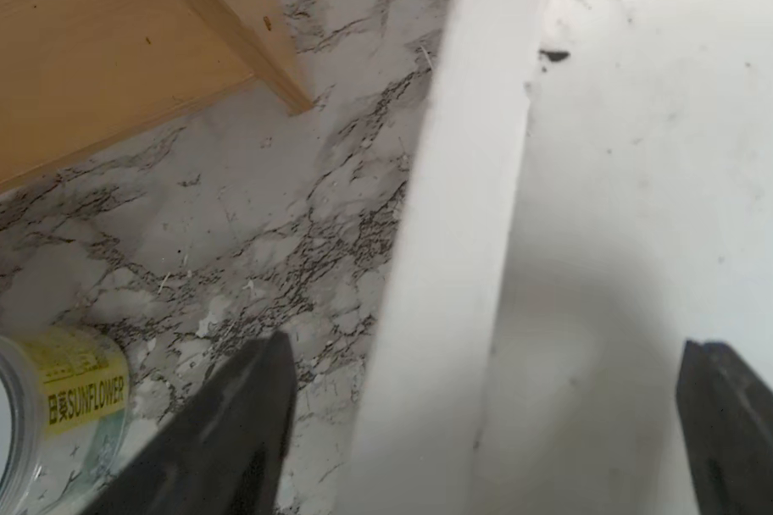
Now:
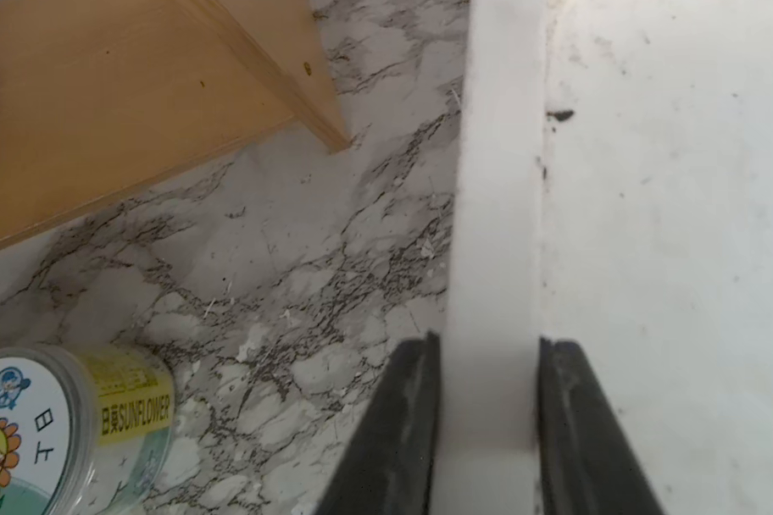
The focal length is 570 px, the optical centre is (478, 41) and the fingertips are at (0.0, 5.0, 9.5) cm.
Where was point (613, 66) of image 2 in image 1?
[619, 12]
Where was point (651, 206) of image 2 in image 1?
[639, 168]
